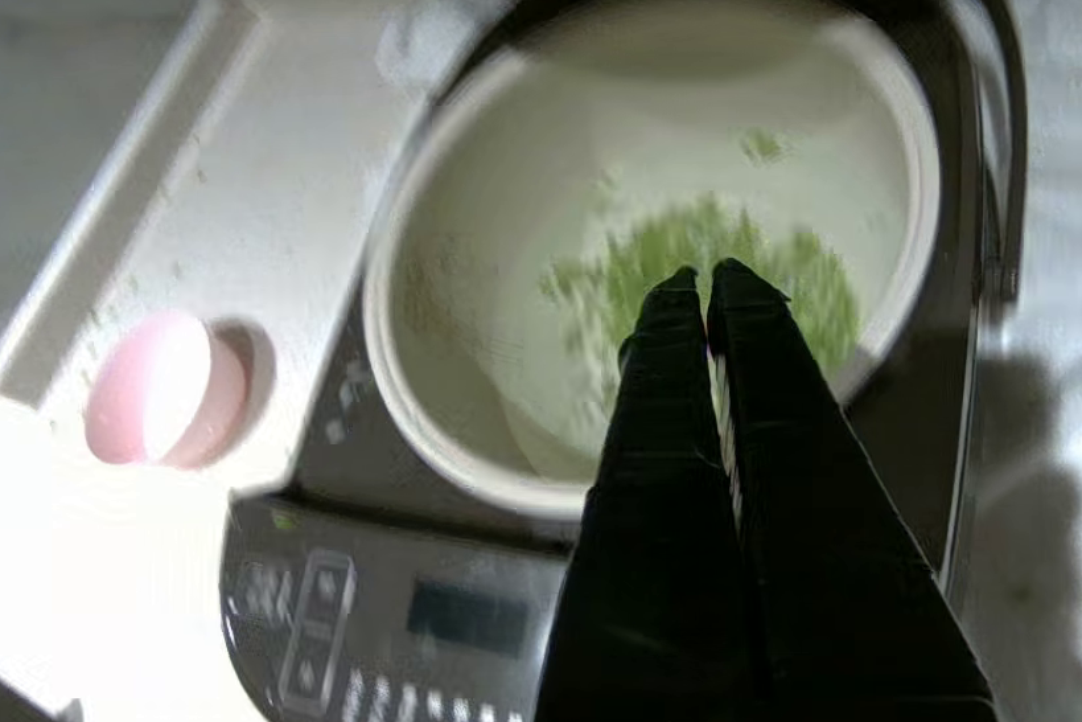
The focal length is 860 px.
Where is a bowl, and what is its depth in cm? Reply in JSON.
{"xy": [704, 107], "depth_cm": 40.5}
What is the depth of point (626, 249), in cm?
45.3
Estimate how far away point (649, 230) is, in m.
0.45
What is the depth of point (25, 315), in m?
0.69
